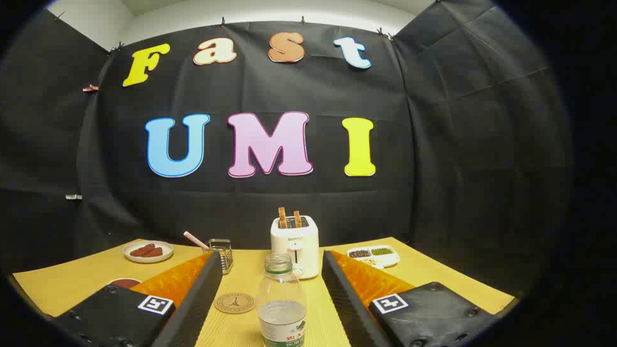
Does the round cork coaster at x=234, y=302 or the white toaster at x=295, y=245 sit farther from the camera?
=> the white toaster
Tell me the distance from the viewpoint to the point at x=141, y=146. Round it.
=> 73 cm
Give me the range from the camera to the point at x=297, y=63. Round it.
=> 90 cm
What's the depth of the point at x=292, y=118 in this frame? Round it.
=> 87 cm
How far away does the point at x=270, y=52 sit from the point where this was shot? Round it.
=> 88 cm
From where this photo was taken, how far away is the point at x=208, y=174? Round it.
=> 79 cm
